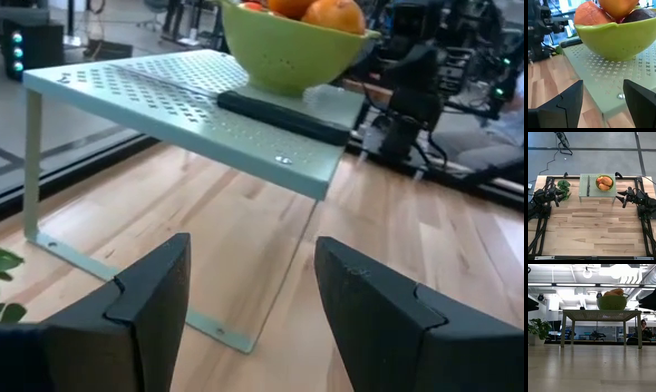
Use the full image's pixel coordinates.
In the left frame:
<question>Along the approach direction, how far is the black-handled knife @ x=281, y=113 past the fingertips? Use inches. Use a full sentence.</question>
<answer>The approach depth from the fingertips to the black-handled knife @ x=281, y=113 is about 7.0 in.</answer>
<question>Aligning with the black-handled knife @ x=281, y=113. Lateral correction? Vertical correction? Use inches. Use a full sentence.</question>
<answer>In the plane at right angles to the fingers, the tool must move to align with the black-handled knife @ x=281, y=113 by 1.3 in to the right and 0.8 in up.</answer>
